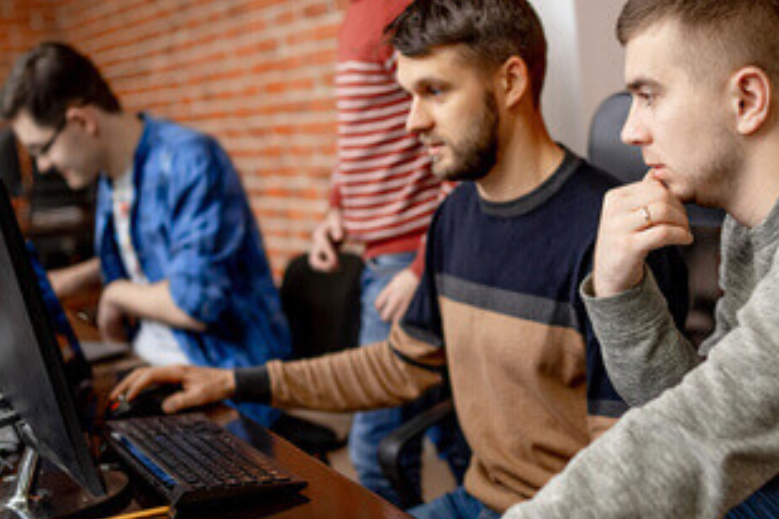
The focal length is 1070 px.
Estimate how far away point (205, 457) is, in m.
1.355
